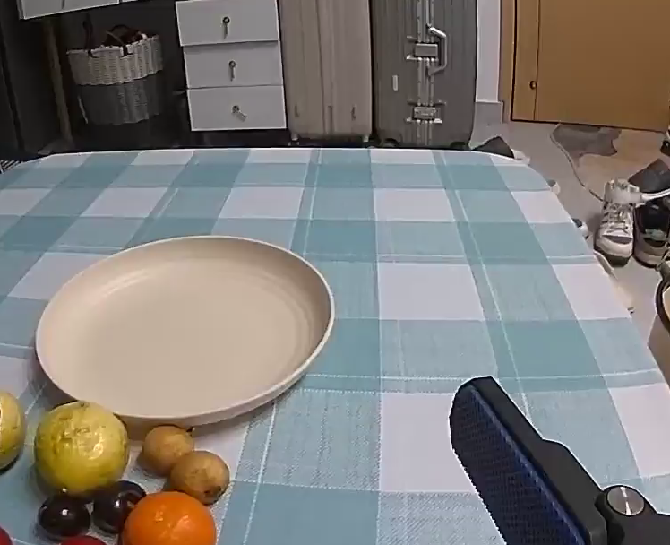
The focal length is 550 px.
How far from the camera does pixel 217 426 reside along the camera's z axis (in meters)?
0.30

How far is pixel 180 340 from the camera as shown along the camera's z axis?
0.35m

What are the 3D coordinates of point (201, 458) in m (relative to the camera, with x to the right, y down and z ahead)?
(-0.060, 0.089, 0.246)

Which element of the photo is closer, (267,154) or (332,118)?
(267,154)

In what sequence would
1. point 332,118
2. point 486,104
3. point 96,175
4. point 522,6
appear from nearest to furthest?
point 96,175 → point 332,118 → point 522,6 → point 486,104

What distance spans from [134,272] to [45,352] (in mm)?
113

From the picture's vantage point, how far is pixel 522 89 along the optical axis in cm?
217.4

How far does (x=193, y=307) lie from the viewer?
0.38 meters

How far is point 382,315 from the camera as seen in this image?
38.6cm

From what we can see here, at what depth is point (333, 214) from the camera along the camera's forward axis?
52.0cm

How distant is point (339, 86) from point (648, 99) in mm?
1505

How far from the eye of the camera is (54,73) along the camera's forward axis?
6.256 ft

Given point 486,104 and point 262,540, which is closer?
point 262,540

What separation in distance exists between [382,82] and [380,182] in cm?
126.3

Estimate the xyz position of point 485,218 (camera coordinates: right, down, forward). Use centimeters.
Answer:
(14.5, -4.9, 51.3)

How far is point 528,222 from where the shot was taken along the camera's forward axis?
504 millimetres

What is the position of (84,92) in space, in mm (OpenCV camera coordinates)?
(-893, -653, 1770)

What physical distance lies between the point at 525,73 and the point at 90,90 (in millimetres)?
1747

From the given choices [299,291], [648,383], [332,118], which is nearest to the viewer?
[648,383]

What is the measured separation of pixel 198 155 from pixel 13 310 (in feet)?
1.12

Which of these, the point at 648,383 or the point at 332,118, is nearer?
the point at 648,383

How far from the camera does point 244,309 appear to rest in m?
0.38

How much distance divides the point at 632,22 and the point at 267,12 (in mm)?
1592
